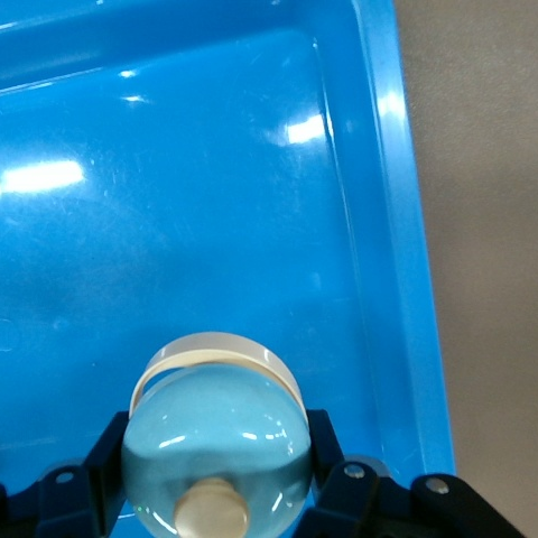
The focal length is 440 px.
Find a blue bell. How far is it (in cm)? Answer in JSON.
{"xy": [220, 450], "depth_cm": 11.4}
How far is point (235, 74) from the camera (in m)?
0.187
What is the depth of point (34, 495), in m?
0.111
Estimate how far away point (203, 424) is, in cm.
11.6
